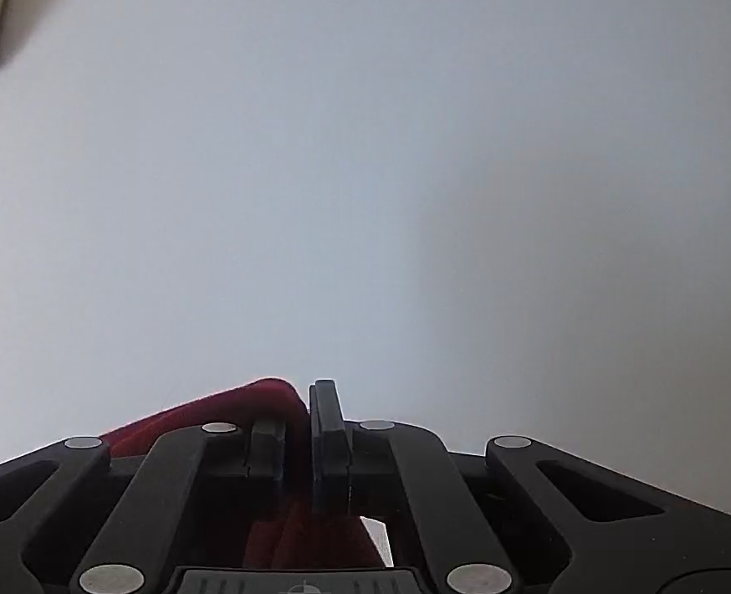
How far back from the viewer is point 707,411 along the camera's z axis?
53.7cm

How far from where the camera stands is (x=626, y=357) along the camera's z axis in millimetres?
570

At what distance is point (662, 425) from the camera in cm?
54.3

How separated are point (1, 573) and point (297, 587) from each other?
31 millimetres

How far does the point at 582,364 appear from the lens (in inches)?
22.67

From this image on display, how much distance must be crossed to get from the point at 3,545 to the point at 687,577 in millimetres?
76

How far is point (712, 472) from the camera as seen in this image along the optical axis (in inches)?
20.46

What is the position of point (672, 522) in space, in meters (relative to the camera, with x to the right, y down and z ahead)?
(0.039, 0.028, 0.068)

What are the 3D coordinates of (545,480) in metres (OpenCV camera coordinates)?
(0.025, 0.025, 0.082)

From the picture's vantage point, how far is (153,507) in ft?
0.233

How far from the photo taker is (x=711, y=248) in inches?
22.90

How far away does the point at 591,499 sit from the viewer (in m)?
0.081

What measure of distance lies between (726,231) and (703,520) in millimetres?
626

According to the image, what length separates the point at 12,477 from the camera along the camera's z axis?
74 mm

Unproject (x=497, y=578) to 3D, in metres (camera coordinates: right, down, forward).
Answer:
(0.014, 0.030, 0.061)

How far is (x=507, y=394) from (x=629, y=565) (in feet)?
1.753
